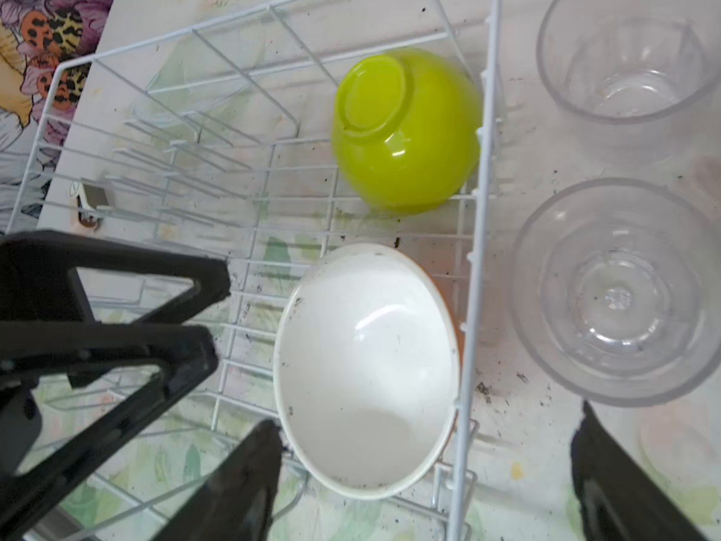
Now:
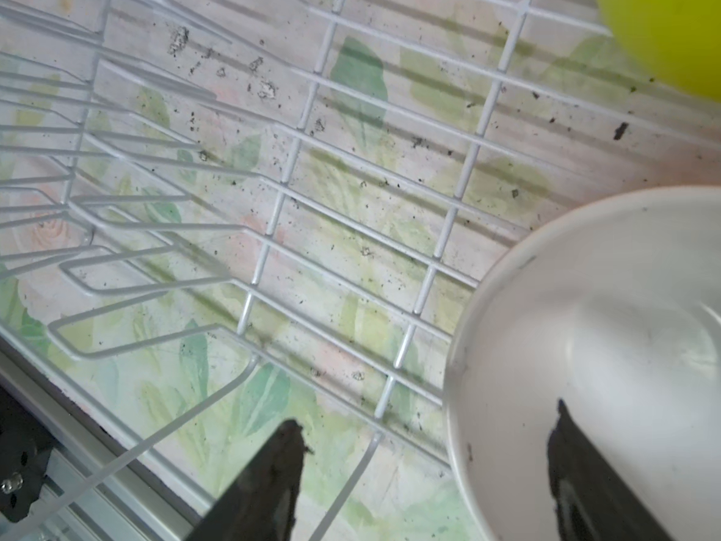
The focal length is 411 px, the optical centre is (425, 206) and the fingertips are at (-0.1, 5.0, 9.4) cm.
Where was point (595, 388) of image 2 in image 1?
[378, 371]
